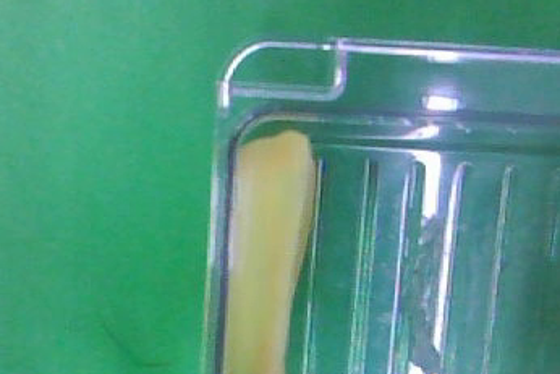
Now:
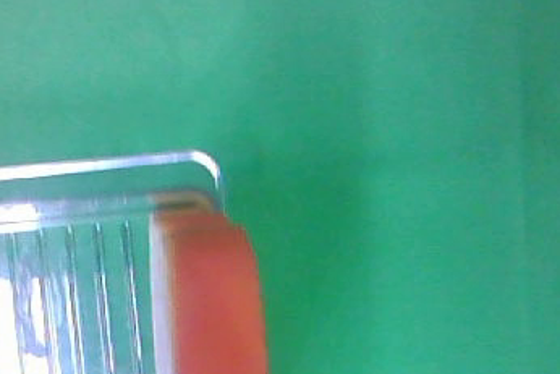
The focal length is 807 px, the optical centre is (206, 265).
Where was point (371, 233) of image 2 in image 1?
out of view
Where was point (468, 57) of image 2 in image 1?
out of view
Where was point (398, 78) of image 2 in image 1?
out of view
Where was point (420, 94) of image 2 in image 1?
out of view
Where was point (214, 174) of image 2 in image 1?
out of view
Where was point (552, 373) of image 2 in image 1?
out of view
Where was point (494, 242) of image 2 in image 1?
out of view
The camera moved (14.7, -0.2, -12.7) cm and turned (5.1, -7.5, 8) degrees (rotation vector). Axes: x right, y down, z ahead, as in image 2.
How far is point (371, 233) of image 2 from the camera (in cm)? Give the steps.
In image 1: out of view, so can't triangulate
Depth by eye ≈ 30.4 cm
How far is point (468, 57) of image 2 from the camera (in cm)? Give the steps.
In image 1: out of view, so can't triangulate
Depth by eye ≈ 29.9 cm
